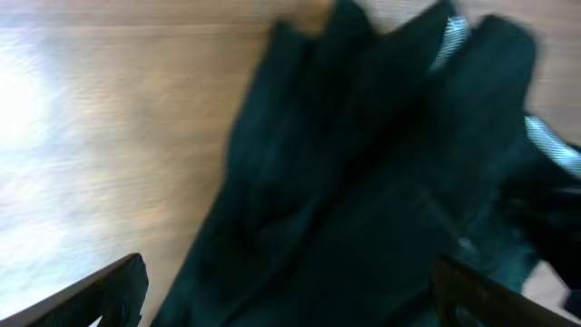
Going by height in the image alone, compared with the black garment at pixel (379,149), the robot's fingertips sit lower.
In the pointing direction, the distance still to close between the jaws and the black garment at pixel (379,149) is 4.4 inches.
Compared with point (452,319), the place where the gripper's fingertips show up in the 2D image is higher.
